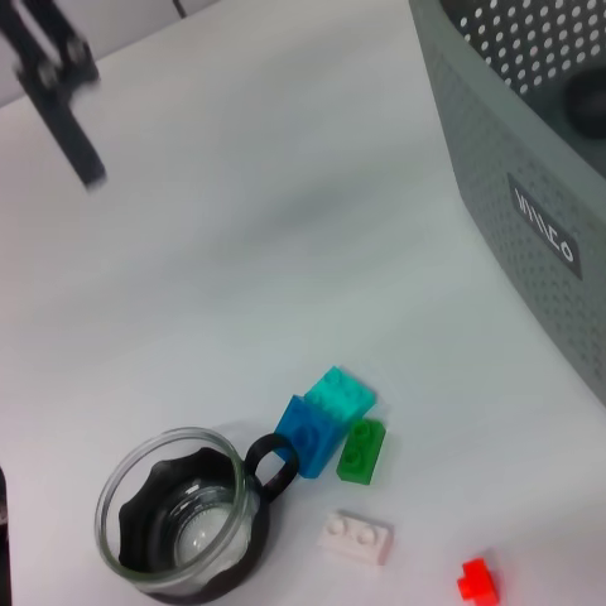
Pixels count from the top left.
Input: Quick one: is the teal block at 337,392 under 0.5 inches wide?
1: No
2: Yes
Output: 1
Input: What's the spatial distance between the teal block at 337,392 and the black handle at 273,442?
1: 2 inches
2: 4 inches
Output: 1
